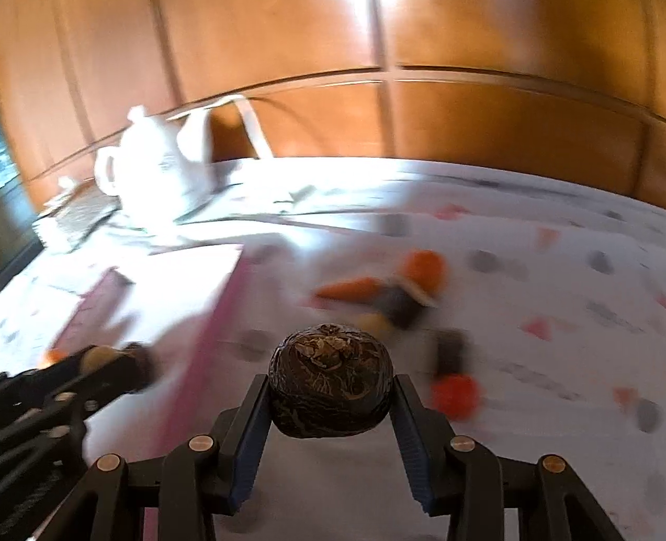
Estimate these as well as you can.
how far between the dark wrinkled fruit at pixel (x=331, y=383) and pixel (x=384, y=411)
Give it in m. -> Straight line: 0.022 m.
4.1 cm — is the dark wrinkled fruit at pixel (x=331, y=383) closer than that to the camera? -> nope
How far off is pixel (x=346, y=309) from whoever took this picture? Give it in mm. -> Maybe 254 mm.
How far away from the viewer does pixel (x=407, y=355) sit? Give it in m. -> Approximately 0.213 m.
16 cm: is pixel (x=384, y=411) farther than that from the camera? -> nope
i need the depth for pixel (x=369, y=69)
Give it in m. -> Approximately 0.383 m.
